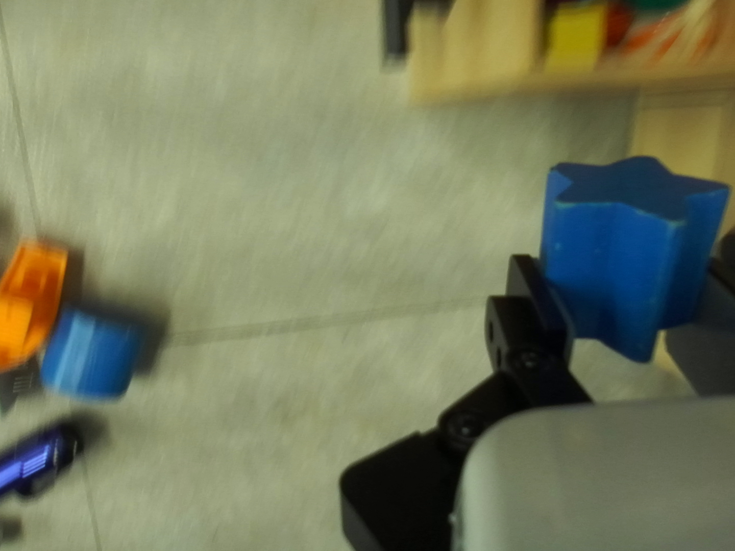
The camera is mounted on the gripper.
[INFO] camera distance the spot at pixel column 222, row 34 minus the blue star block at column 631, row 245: 0.165 meters
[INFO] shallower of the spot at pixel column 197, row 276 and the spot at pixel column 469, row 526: The spot at pixel column 469, row 526
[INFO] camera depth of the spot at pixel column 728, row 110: 0.283 meters
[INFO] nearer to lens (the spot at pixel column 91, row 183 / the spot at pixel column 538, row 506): The spot at pixel column 538, row 506
